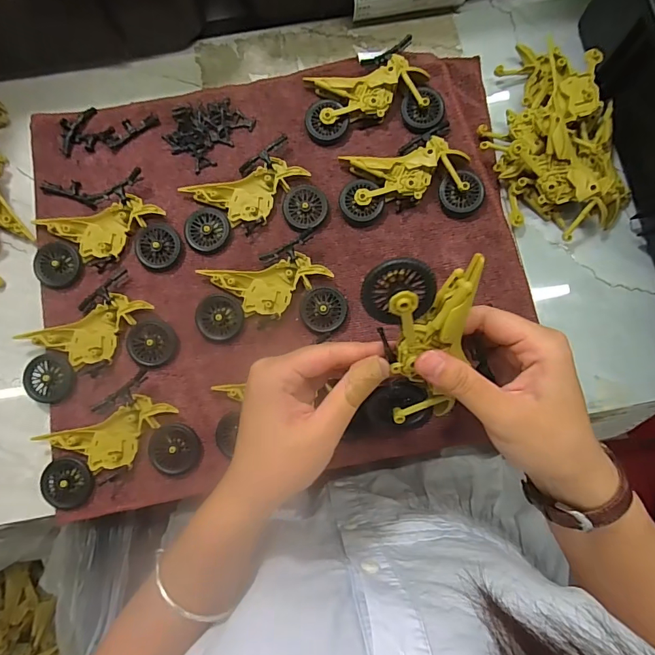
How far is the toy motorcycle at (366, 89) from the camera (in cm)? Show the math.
Opposite edges: (305, 125), (429, 77)
Physical size ≈ 11.6 cm
Size in pixels = √((429 - 305)² + (125 - 77)²) = 133 px
Focal length ≈ 420 px
Distance = focal length · physical size / size in pixels = 420 · 11.6 / 133 = 36.6 cm
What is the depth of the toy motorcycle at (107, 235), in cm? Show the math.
Opposite edges: (139, 167), (42, 284)
Physical size ≈ 12.6 cm
Size in pixels = √((139 - 42)² + (284 - 167)²) = 152 px
Distance = focal length · physical size / size in pixels = 420 · 12.6 / 152 = 34.8 cm
